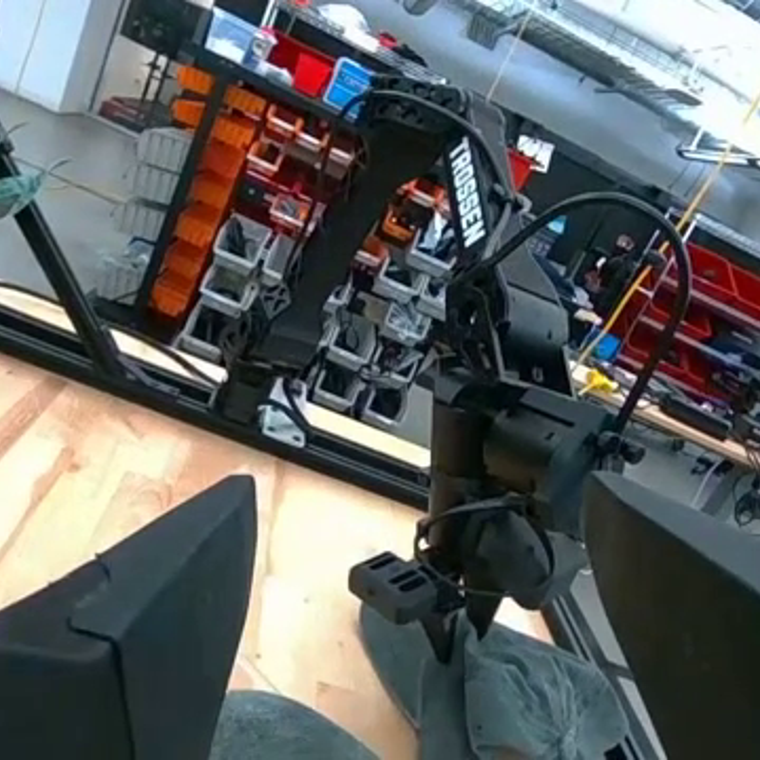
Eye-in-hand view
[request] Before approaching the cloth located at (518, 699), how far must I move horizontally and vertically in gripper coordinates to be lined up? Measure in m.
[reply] right 0.105 m and down 0.309 m
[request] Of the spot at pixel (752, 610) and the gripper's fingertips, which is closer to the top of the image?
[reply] the gripper's fingertips
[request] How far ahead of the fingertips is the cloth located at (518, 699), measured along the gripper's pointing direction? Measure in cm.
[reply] about 26.3 cm
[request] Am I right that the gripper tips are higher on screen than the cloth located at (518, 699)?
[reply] yes
